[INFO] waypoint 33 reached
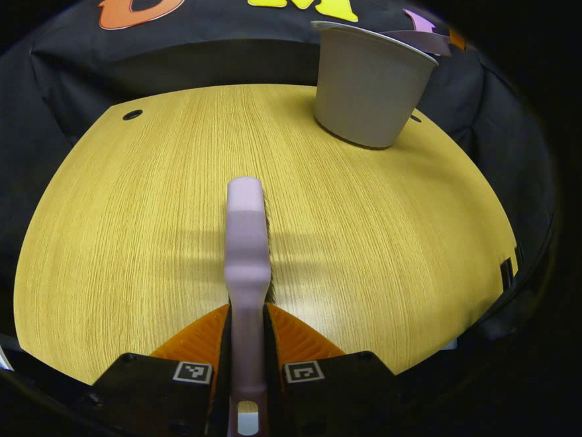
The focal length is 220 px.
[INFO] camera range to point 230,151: 10.0 inches
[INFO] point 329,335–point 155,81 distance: 25.3 inches
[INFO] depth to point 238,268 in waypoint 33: 5.2 inches
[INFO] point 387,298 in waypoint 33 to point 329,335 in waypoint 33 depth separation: 1.0 inches
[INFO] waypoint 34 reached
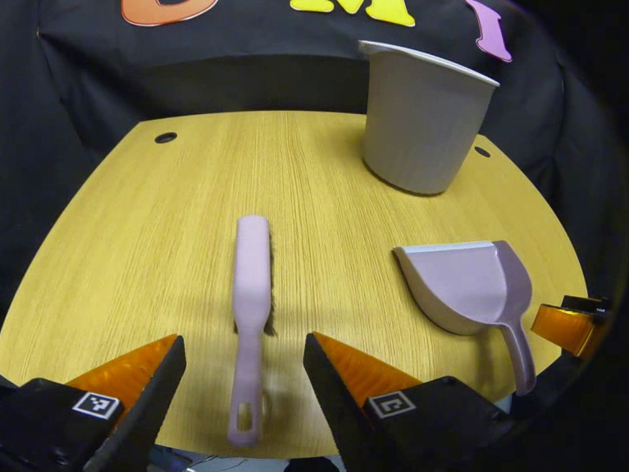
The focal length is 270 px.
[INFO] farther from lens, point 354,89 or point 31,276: point 354,89
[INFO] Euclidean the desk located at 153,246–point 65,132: 31.5 inches
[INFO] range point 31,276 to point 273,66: 33.6 inches
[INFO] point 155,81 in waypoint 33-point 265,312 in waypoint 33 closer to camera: point 265,312 in waypoint 33
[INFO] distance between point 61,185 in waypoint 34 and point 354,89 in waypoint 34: 44.7 inches
